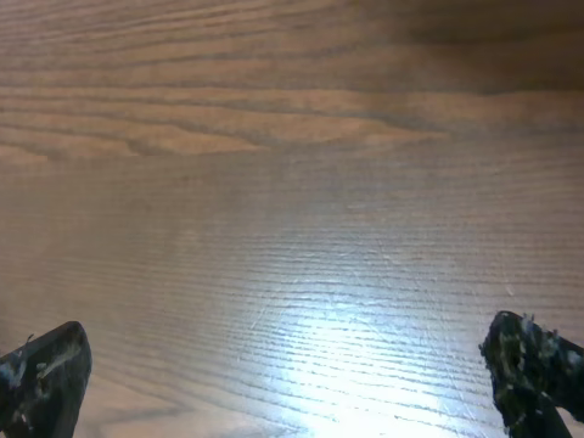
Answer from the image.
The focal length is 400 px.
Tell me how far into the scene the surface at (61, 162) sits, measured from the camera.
Roughly 30 centimeters.
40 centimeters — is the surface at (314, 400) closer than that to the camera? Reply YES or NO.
YES
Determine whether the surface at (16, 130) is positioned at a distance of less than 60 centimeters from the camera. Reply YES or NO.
YES
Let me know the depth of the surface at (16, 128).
Estimated at 31 centimeters.
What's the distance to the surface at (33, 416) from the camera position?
About 8 centimeters from the camera.
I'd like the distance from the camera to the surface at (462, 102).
Roughly 21 centimeters from the viewpoint.
